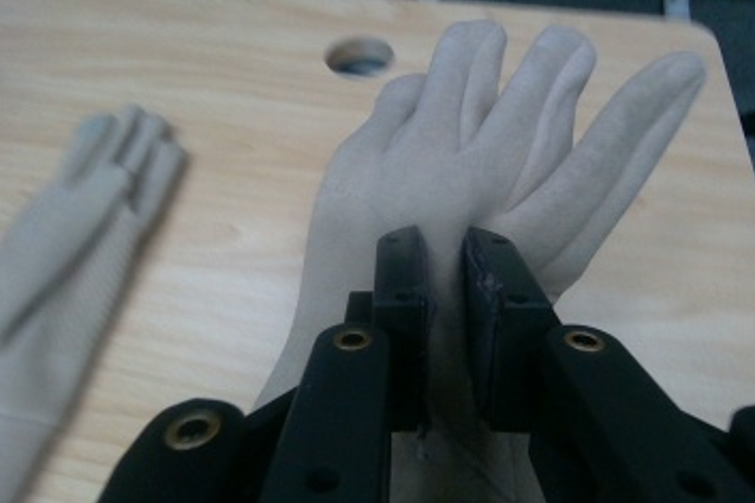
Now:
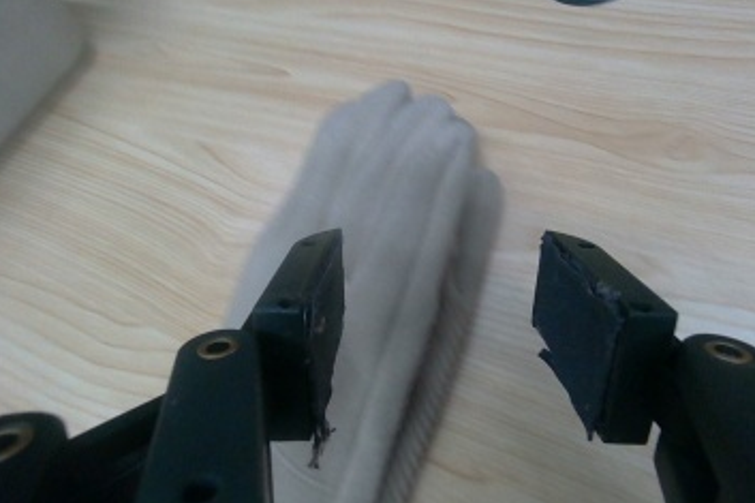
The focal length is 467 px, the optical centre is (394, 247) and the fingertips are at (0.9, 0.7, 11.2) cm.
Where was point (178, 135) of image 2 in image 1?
[0, 186]
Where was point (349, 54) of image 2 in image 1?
[169, 116]
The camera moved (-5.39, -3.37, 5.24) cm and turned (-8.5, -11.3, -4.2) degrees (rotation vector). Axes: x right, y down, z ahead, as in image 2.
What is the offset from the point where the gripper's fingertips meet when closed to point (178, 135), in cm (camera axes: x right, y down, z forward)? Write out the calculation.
Same point in image 1: (0, 186)
Lens distortion: small
With the camera's turn undone = (0, 186) rotated by (8.5, 11.3, 4.2) degrees = (134, 103)
Disparity in x = 134 - 178 = -44 px
Pixels from centre = 134 - 394 = -260 px
Depth = (focal length × move right - pixels from centre × move ahead) / disparity = (467 × (-5.39) - (-260) × 5.24) / (-44) = (-2517.13 - (-1362.4)) / (-44) = -1154.73 / (-44) = 26.2 cm
Right of the camera = (x - centre x) × depth / focal length = (178 - 394) × 26.2 / 467 = -12.1 cm
Down from the camera = (y - centre y) × depth / focal length = (135 - 247) × 26.2 / 467 = -6.3 cm
Offset = (right, down, depth) - fingertips = (-12.1, -6.3, 26.2) - (0.9, 0.7, 11.2) = (-13.0, -7.0, 15.0) cm
Between the fingers? no
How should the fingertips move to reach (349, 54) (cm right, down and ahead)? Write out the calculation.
Same point in image 1: (169, 116)
Lens distortion: small
With the camera's turn undone = (169, 116) rotated by (8.5, 11.3, 4.2) degrees = (277, 37)
Disparity in x = 277 - 349 = -72 px
Pixels from centre = 277 - 394 = -117 px
Depth = (focal length × move right - pixels from centre × move ahead) / disparity = (467 × (-5.39) - (-117) × 5.24) / (-72) = (-2517.13 - (-613.08)) / (-72) = -1904.05 / (-72) = 26.4 cm
Right of the camera = (x - centre x) × depth / focal length = (349 - 394) × 26.4 / 467 = -2.5 cm
Down from the camera = (y - centre y) × depth / focal length = (54 - 247) × 26.4 / 467 = -10.9 cm
Offset = (right, down, depth) - fingertips = (-2.5, -10.9, 26.4) - (0.9, 0.7, 11.2) = (-3.4, -11.6, 15.2) cm
Between the fingers? no
